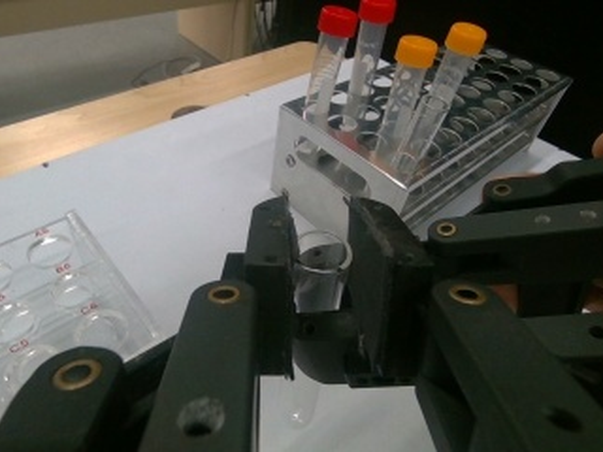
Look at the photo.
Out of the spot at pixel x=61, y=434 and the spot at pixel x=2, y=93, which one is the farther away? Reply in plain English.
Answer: In this photo, of the spot at pixel x=61, y=434 and the spot at pixel x=2, y=93, the more distant one is the spot at pixel x=2, y=93.
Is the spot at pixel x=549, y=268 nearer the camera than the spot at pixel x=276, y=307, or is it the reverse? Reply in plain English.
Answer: Comparing the spot at pixel x=549, y=268 and the spot at pixel x=276, y=307, the smaller distance from the camera belongs to the spot at pixel x=276, y=307.
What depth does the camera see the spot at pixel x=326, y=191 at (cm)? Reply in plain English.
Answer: The range from the camera to the spot at pixel x=326, y=191 is 27.1 centimetres.
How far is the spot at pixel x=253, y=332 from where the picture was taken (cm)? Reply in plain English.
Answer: The scene depth at the spot at pixel x=253, y=332 is 6.1 centimetres.
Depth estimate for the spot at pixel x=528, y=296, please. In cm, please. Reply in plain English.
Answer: The camera is separated from the spot at pixel x=528, y=296 by 13.1 centimetres.
